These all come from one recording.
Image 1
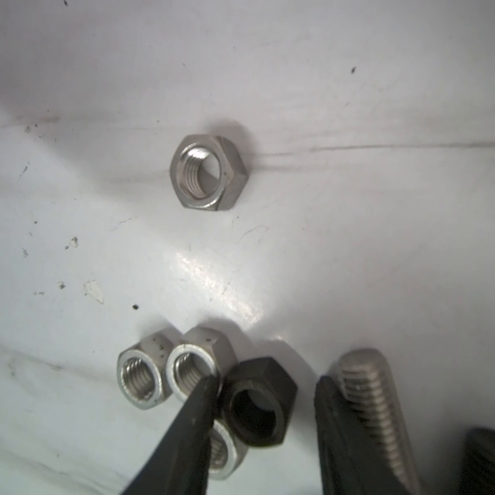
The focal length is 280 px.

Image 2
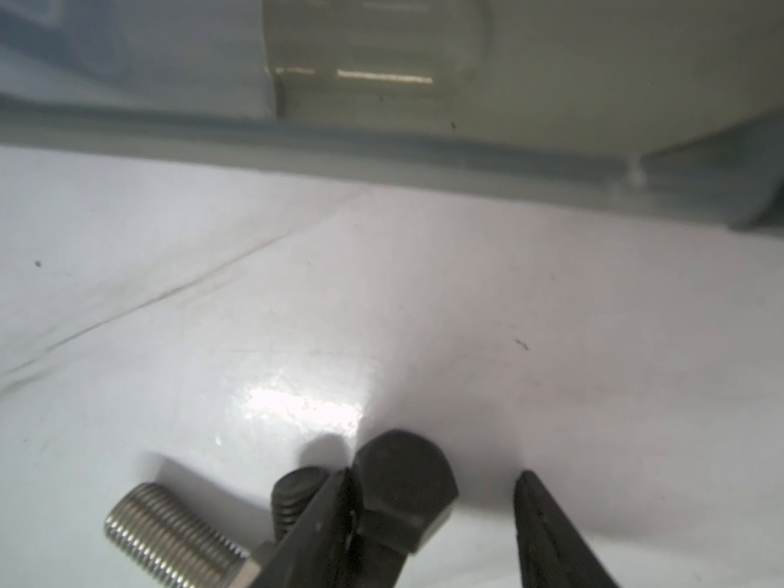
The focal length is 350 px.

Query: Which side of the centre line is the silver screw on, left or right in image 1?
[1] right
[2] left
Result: 1
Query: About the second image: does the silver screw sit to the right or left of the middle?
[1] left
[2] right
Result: 1
